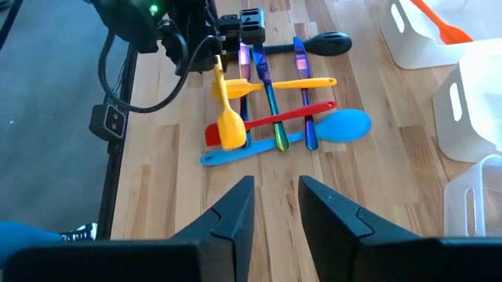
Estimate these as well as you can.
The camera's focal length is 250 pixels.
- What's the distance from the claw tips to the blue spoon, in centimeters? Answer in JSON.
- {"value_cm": 32}
